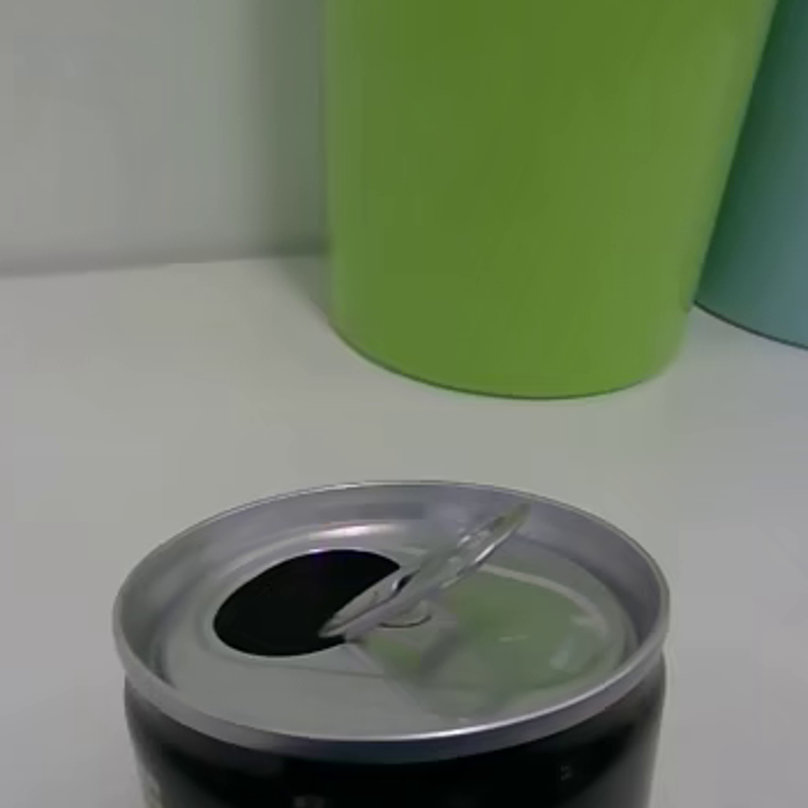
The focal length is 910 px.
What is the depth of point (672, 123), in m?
0.284
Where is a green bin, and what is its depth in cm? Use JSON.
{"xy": [548, 63], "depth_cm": 26.5}
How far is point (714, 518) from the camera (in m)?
0.282
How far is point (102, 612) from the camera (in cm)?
23.4
